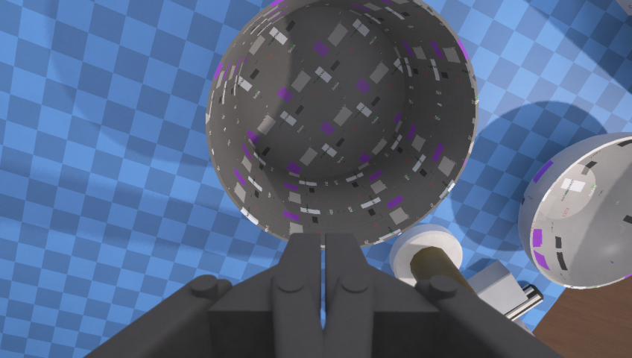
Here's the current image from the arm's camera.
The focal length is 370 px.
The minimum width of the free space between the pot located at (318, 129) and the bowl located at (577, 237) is 14.3 cm.
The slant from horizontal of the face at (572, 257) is 50 degrees.
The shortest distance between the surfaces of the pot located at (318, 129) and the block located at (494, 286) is 22.5 cm.
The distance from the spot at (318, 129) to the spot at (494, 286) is 30.5 cm.
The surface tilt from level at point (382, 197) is 86 degrees.
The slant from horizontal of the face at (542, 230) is 32 degrees.
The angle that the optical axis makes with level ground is 66 degrees.
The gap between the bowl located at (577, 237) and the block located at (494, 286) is 3.4 cm.
